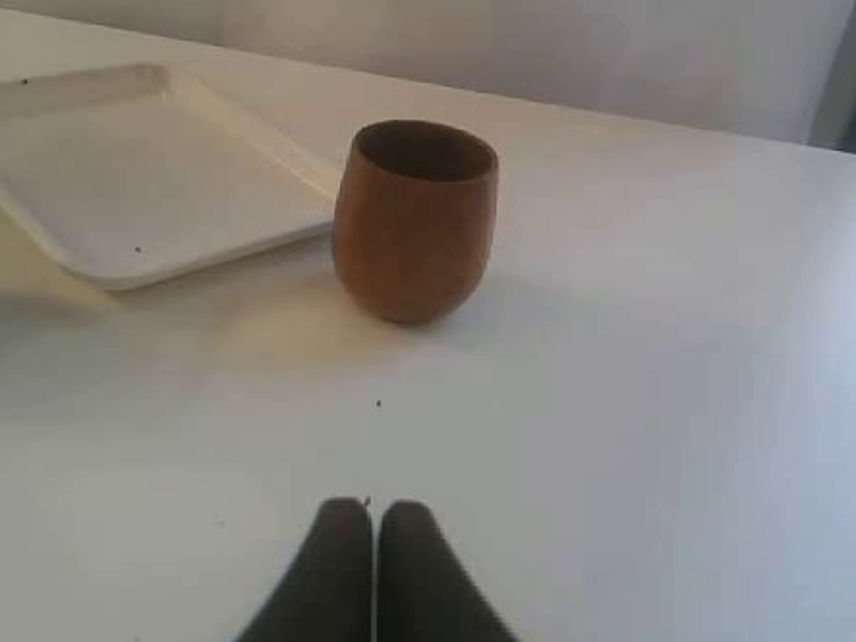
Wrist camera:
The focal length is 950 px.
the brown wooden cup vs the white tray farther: the white tray
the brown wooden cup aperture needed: 7 cm
